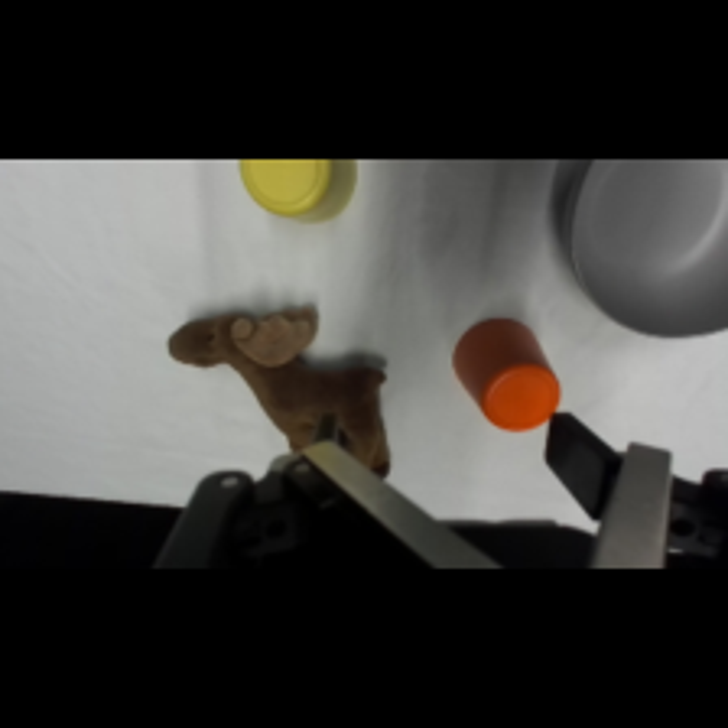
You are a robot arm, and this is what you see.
Looking from the camera, where would a wedge on the orange cup stop it from drifting sideways into the brown toy animal, right or left?
left

If the image is given a quarter turn clockwise, would the orange cup end up below or above the brown toy animal?
below

